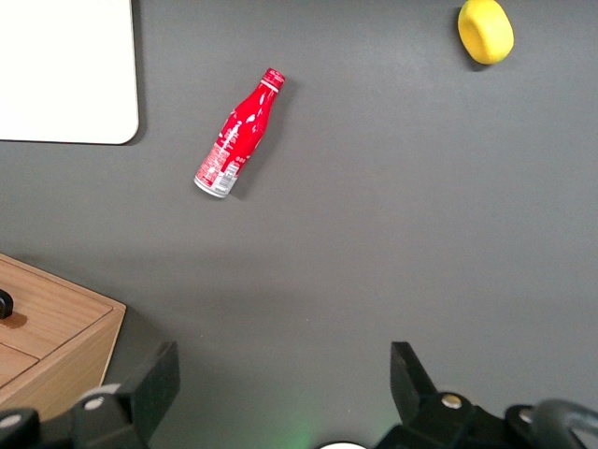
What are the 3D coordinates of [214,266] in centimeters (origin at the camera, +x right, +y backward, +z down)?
(-14.0, -56.7, 6.5)

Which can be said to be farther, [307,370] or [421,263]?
[307,370]

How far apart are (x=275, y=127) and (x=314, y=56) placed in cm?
11.1

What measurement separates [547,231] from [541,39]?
0.266m

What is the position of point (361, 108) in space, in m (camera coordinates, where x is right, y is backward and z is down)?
(0.081, -0.507, -0.163)

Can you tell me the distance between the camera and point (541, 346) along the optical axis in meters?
0.568

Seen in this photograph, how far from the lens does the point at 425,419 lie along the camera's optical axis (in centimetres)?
8.8

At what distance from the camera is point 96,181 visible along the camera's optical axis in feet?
1.801

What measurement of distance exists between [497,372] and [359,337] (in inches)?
9.21

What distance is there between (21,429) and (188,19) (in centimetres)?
53.4

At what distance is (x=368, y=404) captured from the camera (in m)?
0.605

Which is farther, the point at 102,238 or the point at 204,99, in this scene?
the point at 102,238

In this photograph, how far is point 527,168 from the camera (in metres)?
0.512

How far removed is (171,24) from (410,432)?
22.39 inches

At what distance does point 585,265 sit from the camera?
537 millimetres

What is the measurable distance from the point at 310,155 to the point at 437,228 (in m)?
0.218

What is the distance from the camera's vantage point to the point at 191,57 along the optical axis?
504 mm

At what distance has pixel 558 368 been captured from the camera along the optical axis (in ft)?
1.884

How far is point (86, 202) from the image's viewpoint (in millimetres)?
557

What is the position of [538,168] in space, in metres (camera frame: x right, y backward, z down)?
(0.337, -0.511, -0.080)
